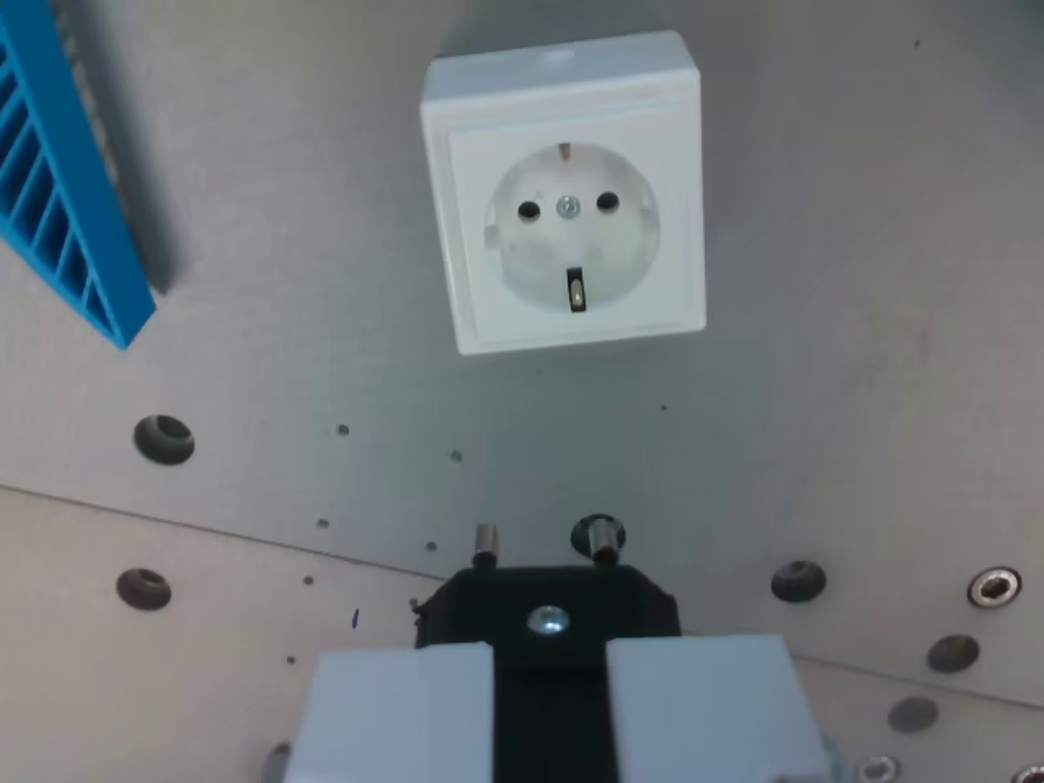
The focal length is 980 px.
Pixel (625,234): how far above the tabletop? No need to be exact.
36 millimetres.
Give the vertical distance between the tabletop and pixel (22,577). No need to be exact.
0 millimetres.
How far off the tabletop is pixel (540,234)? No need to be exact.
33 millimetres.
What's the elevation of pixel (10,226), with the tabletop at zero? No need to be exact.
32 millimetres.
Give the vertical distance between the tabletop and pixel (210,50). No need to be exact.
0 millimetres.
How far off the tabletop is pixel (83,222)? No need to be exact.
30 millimetres.
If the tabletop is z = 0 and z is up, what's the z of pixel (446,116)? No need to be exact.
47 millimetres.
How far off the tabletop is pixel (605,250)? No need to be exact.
35 millimetres.
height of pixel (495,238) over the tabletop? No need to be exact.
46 millimetres.
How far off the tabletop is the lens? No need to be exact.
265 millimetres.
